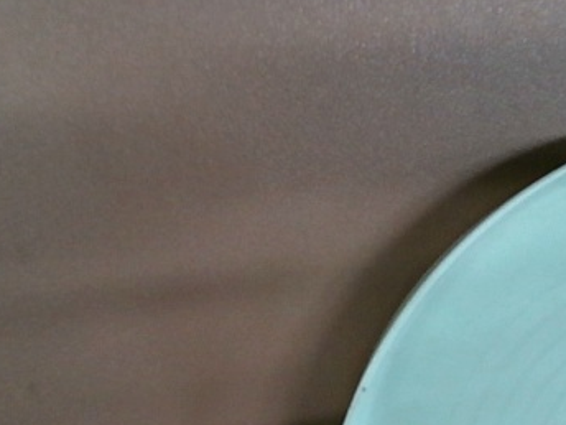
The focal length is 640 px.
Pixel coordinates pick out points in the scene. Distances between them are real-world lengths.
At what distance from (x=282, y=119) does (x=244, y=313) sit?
45 mm

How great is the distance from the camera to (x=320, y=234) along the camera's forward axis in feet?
0.479

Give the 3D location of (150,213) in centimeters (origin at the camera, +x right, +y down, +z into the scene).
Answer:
(-2.8, 0.0, 14.0)

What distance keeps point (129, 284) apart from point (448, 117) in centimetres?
8.1

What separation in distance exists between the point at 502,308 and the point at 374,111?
0.055 m

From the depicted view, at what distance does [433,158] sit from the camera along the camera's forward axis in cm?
14.7

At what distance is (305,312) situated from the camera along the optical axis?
14.9cm

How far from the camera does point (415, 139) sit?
145 millimetres

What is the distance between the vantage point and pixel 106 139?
136mm

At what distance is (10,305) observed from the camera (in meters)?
0.140

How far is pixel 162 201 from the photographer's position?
14.0 cm

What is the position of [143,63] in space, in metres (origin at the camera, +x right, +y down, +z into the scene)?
(-0.028, -0.030, 0.135)

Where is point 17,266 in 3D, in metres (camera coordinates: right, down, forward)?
(-0.056, 0.012, 0.138)

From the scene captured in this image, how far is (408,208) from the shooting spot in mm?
148

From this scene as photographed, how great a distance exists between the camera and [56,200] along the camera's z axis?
5.39 inches

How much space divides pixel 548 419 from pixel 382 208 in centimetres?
7.1

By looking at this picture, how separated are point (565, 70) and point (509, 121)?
0.68 inches

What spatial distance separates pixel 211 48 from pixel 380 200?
0.161ft
